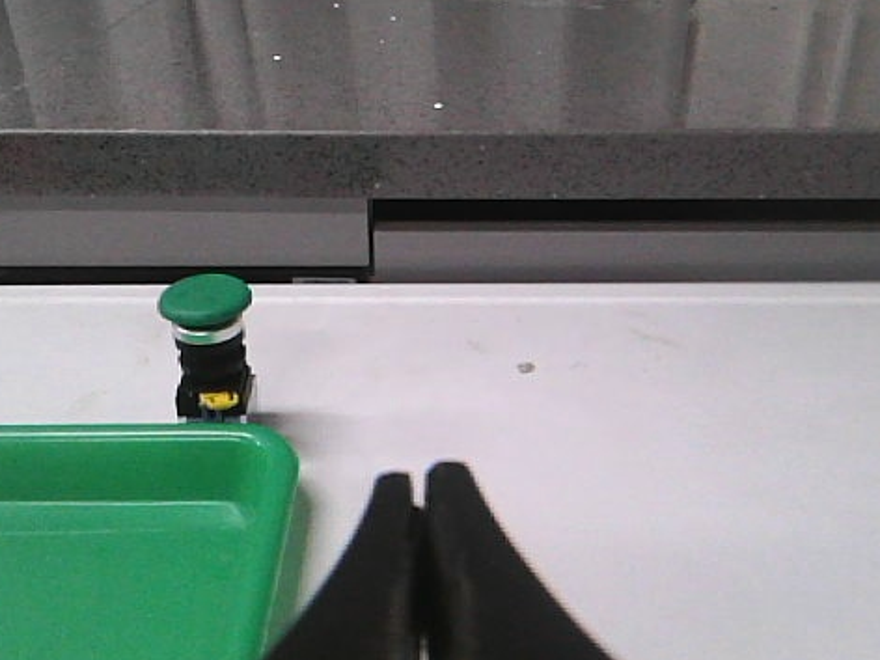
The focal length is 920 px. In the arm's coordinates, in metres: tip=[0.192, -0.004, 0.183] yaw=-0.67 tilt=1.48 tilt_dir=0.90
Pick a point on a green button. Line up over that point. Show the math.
Green button: pixel (206, 299)
Where the gripper would land: below the image
Offset right in the image ≈ -0.092 m
Offset up in the image ≈ 0.251 m
Image right, in the arm's axes = (cos(yaw), sin(yaw)) = (cos(-0.67), sin(-0.67)) = (0.784, -0.621)
Image up, in the arm's axes = (-sin(yaw), cos(yaw)) = (0.621, 0.784)
Move = offset right × image right + offset up × image up = -0.092 × (0.784, -0.621) + 0.251 × (0.621, 0.784) = (0.084, 0.254) m
Target = tip + move = (0.192, -0.004) + (0.084, 0.254) = (0.276, 0.250) m
Distance to move = √(0.084² + 0.254²) = 0.268 m
Lined up to begin with (within 0.02 m)? 0.268 ≥ 0.02, so no
